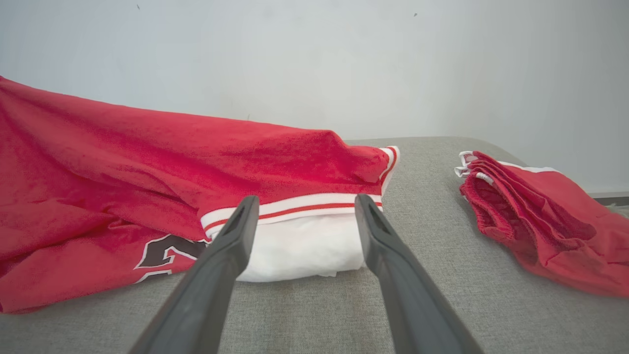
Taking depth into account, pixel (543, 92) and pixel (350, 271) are 72.5 cm apart.
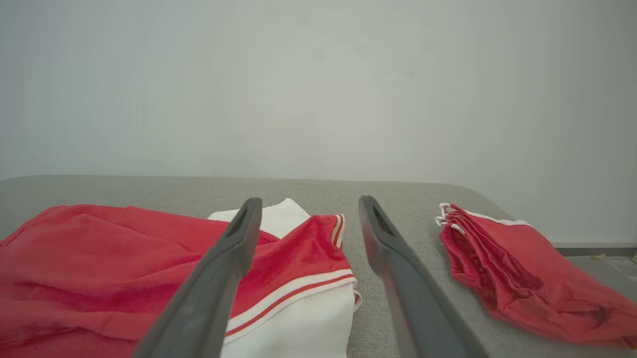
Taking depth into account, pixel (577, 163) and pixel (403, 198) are 63.2 cm apart.
